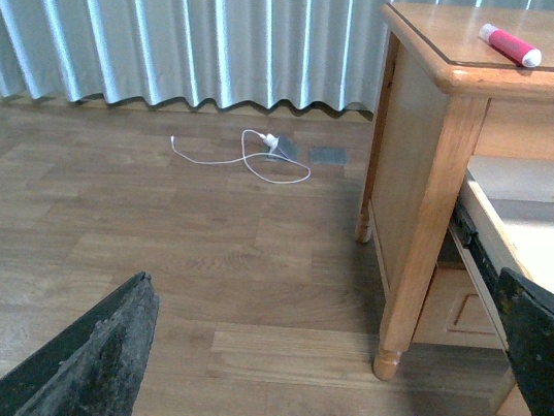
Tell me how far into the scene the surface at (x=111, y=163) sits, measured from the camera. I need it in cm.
~125 centimeters
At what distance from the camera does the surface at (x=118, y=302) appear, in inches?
~3 inches
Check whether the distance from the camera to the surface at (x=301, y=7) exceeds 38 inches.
yes
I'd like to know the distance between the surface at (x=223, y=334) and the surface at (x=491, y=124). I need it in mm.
~558 millimeters
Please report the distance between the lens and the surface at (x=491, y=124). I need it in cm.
~39 centimeters
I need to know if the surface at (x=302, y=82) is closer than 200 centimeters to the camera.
yes
